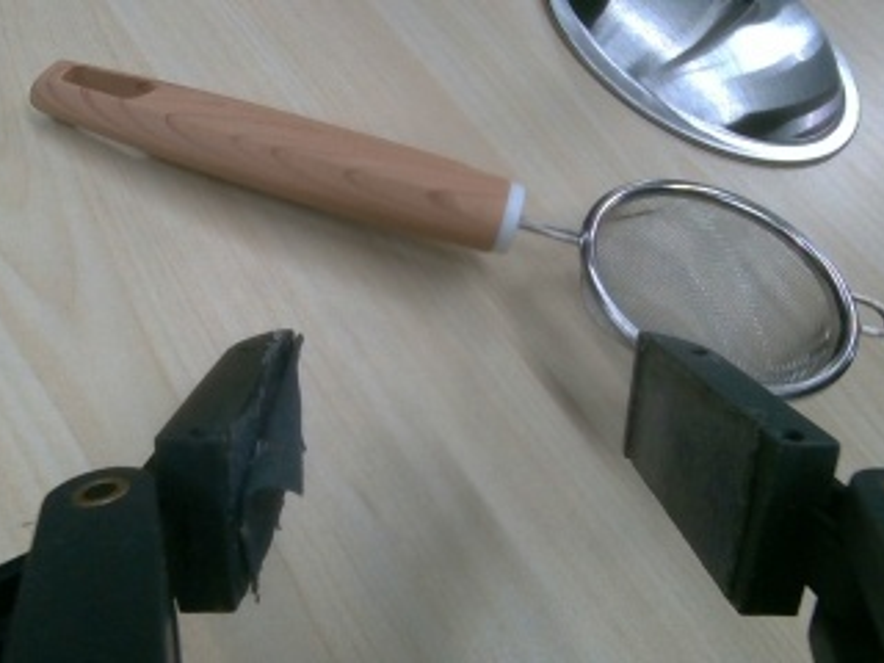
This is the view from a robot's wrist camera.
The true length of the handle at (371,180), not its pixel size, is 4.8 inches.
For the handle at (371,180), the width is 0.8 inches.
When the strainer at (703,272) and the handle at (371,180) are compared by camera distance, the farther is the strainer.
